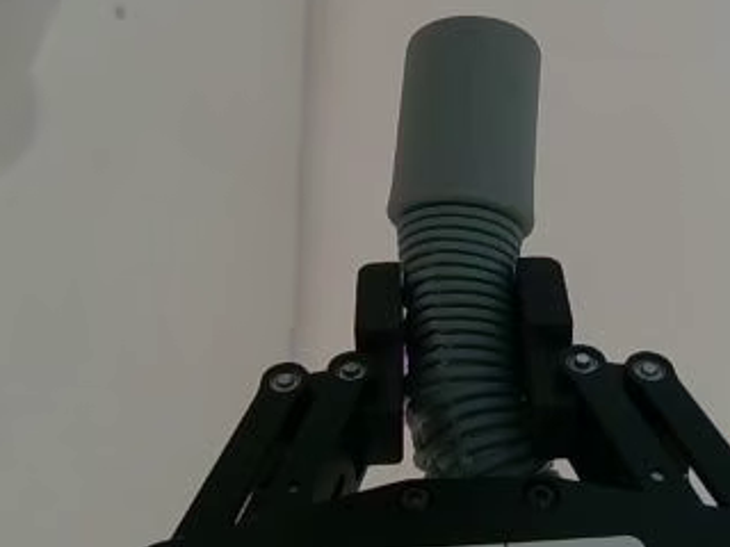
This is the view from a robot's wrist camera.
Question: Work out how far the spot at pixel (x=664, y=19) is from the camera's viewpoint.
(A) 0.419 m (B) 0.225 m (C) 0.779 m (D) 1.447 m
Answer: (A)

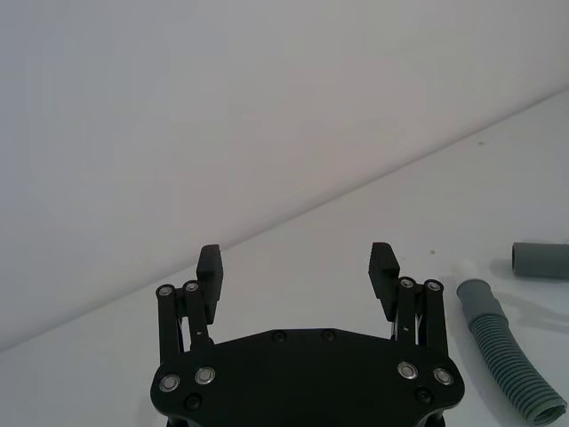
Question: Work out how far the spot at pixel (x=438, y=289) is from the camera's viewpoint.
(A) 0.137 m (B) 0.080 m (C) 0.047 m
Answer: (A)

